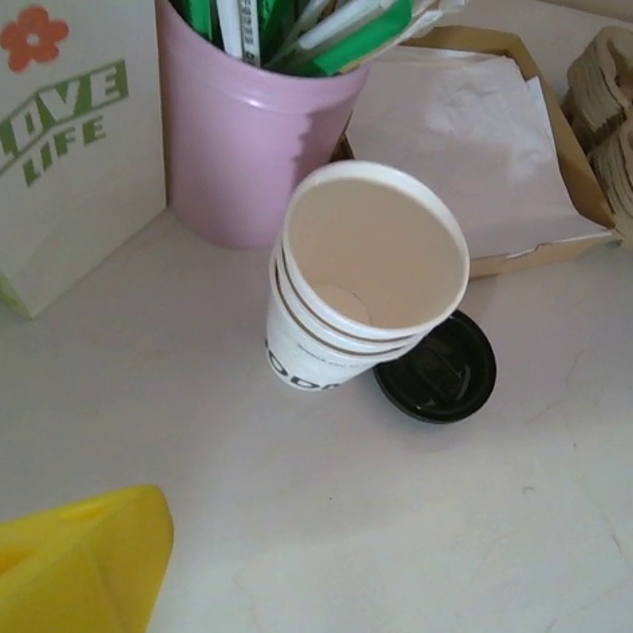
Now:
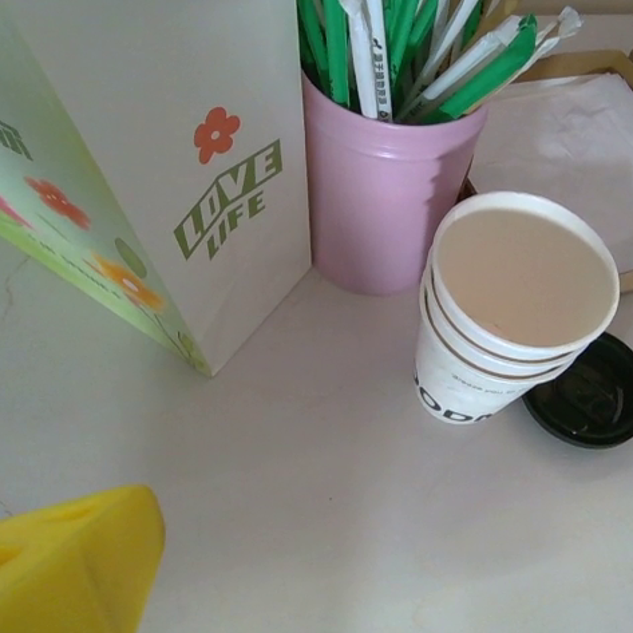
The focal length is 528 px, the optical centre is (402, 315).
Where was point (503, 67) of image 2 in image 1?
[380, 31]
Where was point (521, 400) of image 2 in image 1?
[369, 373]
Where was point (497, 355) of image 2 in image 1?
[340, 331]
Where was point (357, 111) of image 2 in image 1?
[220, 46]
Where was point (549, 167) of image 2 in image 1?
[432, 141]
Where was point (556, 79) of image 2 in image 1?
[452, 51]
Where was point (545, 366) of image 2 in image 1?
[387, 345]
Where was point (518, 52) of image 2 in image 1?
[394, 19]
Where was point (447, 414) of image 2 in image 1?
[294, 380]
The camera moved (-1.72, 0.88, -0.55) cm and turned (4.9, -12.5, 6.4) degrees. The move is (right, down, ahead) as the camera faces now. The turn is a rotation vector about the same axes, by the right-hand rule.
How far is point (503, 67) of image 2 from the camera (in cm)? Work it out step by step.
Same point in image 1: (380, 31)
Lens distortion: small
Corrected for the turn = (380, 31) rotated by (-4.9, 12.5, -6.4) degrees = (466, 82)
Parallax in x = 466 − 503 = -37 px
Pixels from centre = 466 − 402 = 64 px
Depth = (focal length × move right − pixels from centre × move ahead) / parallax = (528 × (-1.72) − 64 × (-0.55)) / (-37) = (-908.16 − (-35.2)) / (-37) = -872.96 / (-37) = 23.6 cm
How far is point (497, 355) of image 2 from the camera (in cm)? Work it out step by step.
Same point in image 1: (340, 331)
Lens distortion: small
Corrected for the turn = (340, 331) rotated by (-4.9, 12.5, -6.4) degrees = (460, 377)
Parallax in x = 460 − 497 = -37 px
Pixels from centre = 460 − 402 = 58 px
Depth = (focal length × move right − pixels from centre × move ahead) / parallax = (528 × (-1.72) − 58 × (-0.55)) / (-37) = (-908.16 − (-31.9)) / (-37) = -876.26 / (-37) = 23.7 cm
